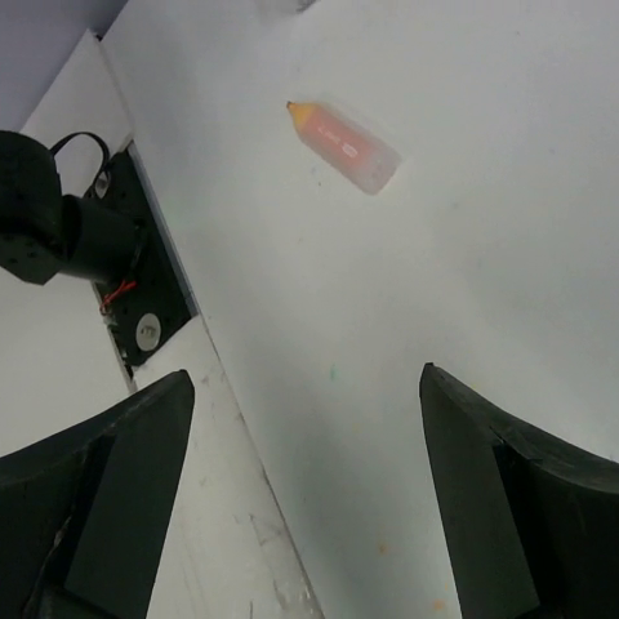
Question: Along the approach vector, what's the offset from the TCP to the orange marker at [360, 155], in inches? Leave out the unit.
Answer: 7.3

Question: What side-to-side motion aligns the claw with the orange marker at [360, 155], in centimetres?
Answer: right by 2.8

